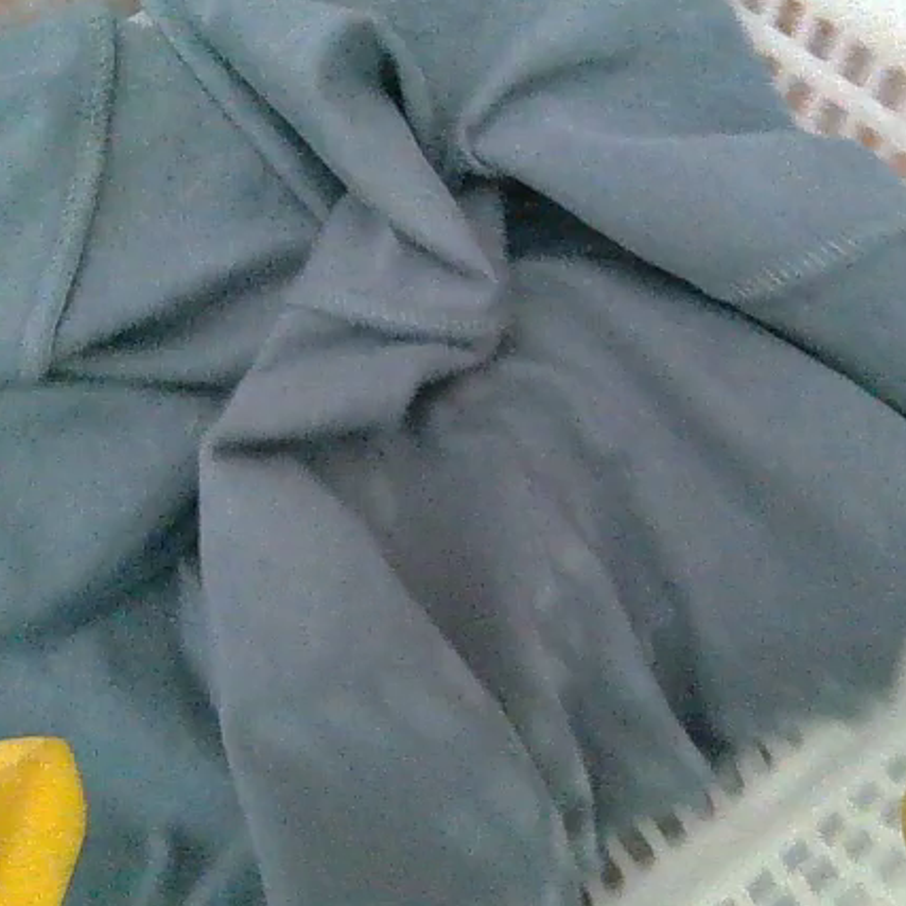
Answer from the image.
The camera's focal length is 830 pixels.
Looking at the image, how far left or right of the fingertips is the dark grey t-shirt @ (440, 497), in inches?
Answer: Close to 0.5 inches to the left.
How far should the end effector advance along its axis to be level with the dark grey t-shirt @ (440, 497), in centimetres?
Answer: Estimated 9.9 centimetres.
